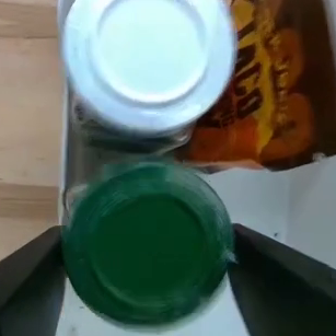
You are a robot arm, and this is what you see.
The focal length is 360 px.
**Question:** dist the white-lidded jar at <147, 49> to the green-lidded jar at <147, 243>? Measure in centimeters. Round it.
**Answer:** Estimated: 5 cm.

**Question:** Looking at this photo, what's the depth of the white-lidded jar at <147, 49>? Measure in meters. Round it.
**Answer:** Roughly 0.09 m from the viewpoint.

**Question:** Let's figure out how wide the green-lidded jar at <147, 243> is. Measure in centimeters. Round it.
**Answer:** I'd estimate 4 cm.

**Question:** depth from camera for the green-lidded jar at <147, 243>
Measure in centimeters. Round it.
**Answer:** Roughly 9 cm.

